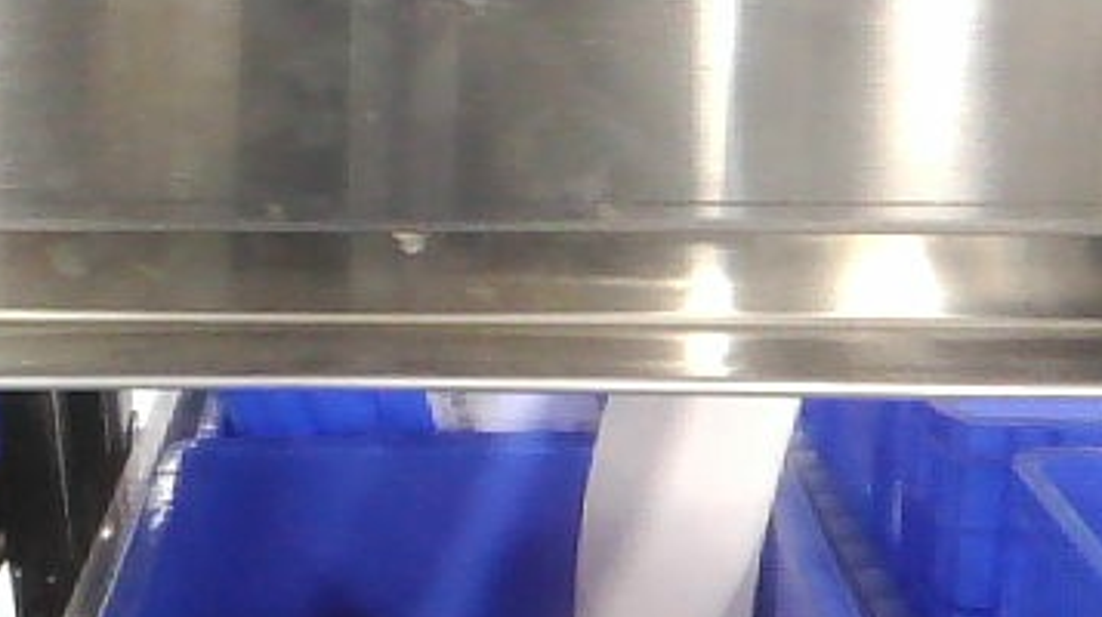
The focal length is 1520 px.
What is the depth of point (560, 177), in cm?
26.5
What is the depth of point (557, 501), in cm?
87.9
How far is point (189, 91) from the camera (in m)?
0.264
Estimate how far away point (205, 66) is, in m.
0.263
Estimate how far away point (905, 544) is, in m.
1.033
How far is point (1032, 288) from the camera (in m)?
0.300
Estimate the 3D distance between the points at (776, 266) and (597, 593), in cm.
62.3
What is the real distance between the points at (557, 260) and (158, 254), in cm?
7.9
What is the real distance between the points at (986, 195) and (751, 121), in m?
0.044
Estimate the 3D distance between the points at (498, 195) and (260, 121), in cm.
4.4
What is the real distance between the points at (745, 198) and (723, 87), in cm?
2.0
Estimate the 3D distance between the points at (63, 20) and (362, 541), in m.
0.675
